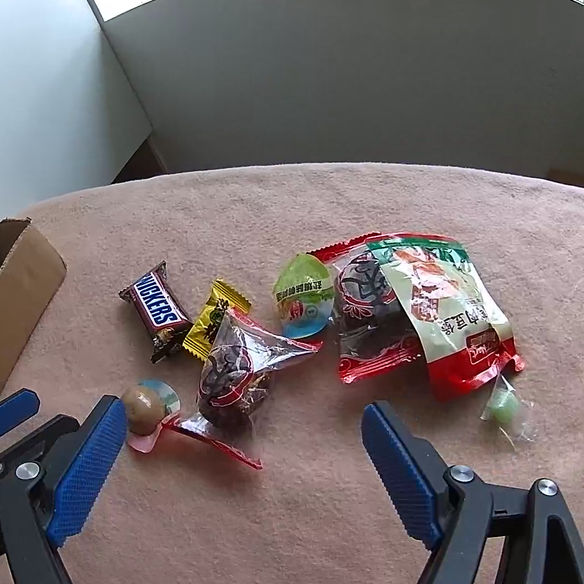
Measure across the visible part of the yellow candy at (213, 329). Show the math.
True span: about 4.8 cm
Edge pixels: (198, 359), (235, 288)
Apparent span = sqrt((235 - 198)^2 + (359 - 288)^2) = 80 px
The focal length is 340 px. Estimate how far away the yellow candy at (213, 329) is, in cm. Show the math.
Depth = focal length * true span / apparent span = 340 * 4.8 / 80 = 20.4 cm
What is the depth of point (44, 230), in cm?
35.0
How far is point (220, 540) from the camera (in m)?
0.137
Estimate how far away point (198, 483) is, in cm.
15.6
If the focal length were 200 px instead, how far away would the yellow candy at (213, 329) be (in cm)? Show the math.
Depth = focal length * true span / apparent span = 200 * 4.8 / 80 = 12.0 cm
